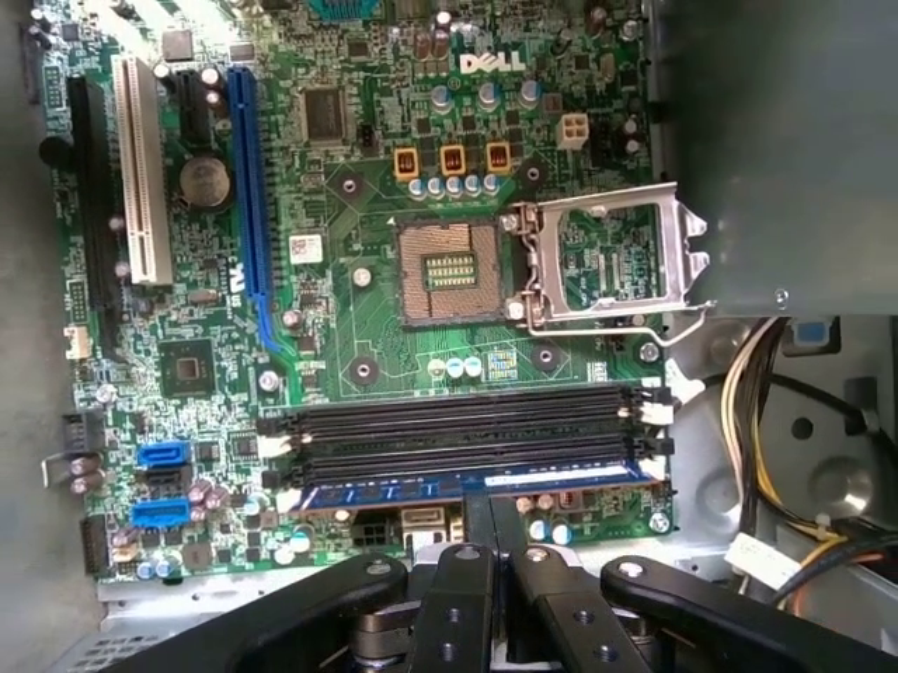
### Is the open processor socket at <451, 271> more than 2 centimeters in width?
yes

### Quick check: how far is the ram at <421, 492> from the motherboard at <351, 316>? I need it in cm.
approx. 7.6 centimeters

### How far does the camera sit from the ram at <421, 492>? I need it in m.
approx. 0.209 meters

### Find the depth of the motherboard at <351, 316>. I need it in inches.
approx. 8.9 inches

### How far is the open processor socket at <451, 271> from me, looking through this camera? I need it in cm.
approx. 22.6 centimeters

